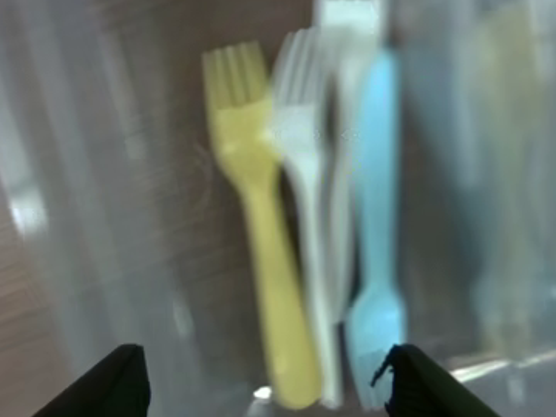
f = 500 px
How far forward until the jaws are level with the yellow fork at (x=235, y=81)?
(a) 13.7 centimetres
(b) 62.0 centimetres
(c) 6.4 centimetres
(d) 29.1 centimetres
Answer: a
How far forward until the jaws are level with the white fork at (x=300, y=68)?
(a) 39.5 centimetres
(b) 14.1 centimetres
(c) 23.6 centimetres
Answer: b
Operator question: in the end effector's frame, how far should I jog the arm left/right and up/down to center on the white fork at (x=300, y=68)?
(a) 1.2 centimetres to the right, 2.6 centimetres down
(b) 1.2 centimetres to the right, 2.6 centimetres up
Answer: b
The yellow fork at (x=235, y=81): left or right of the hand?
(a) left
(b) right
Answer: a
